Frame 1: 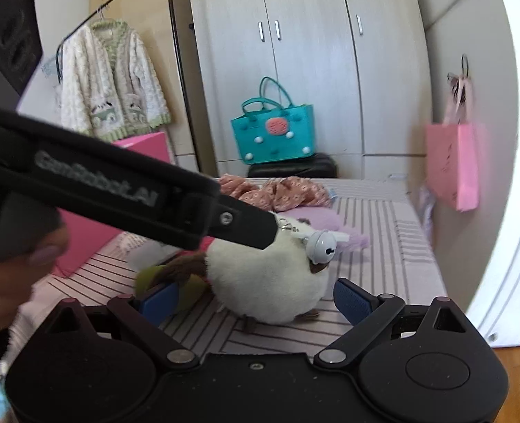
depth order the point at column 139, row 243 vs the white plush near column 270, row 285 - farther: point at column 139, row 243
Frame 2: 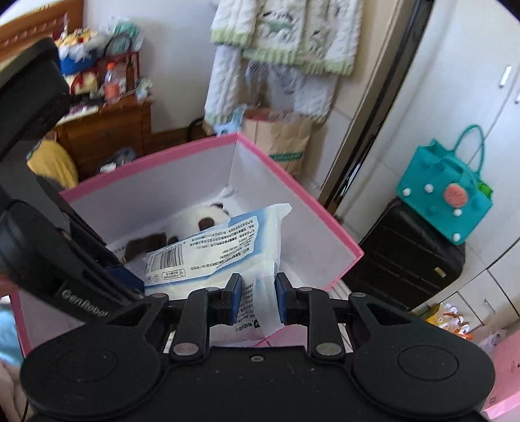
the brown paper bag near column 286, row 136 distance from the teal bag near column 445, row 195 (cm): 70.3
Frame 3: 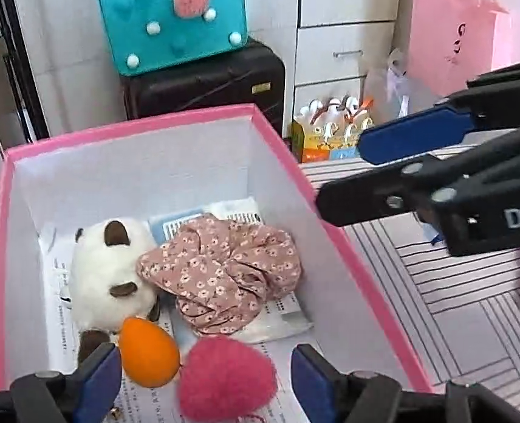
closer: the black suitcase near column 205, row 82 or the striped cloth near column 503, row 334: striped cloth
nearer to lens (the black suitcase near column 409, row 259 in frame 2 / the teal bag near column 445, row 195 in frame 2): teal bag
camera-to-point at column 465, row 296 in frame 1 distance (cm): 62.0
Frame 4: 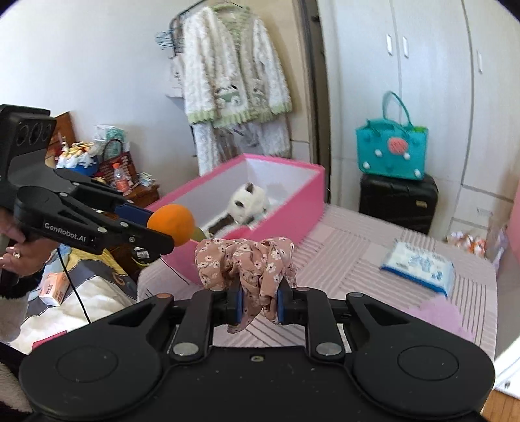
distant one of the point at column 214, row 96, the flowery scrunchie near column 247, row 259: point at column 214, row 96
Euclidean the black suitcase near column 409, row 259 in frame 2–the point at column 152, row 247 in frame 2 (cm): 77.0
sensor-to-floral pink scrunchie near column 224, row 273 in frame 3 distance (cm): 29.0
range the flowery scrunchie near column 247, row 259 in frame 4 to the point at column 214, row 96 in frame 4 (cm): 105.5
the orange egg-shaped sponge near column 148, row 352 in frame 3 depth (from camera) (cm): 27.3
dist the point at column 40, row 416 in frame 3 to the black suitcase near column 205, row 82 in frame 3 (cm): 91.1
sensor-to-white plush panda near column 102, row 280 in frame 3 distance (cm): 28.7
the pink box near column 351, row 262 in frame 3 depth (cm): 26.1
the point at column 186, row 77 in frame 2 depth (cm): 117.2
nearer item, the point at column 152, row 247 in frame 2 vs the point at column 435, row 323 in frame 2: point at column 152, row 247 in frame 2
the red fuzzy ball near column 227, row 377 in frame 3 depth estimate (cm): 26.9
